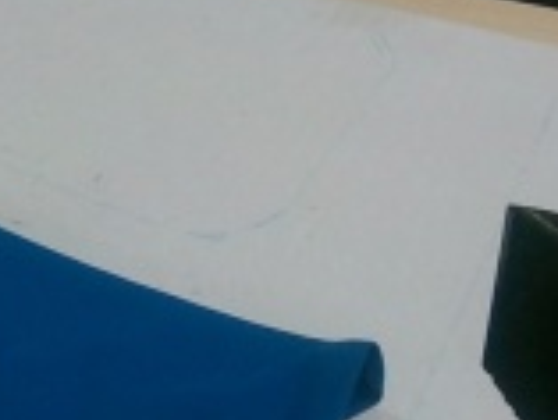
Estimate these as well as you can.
**Point (x=158, y=5) or point (x=300, y=364): which one is farther away from the camera?**
point (x=158, y=5)

**Which is at less depth: point (x=33, y=282) or point (x=332, y=87)?**
point (x=33, y=282)

**Find the distance between point (x=207, y=119) and the camera. Report lengths in centimetres. Number only.**
34.2

**Work out how far point (x=197, y=208) is from the camera's viewpoint. Report lengths in centimetres. Number only.**
29.6

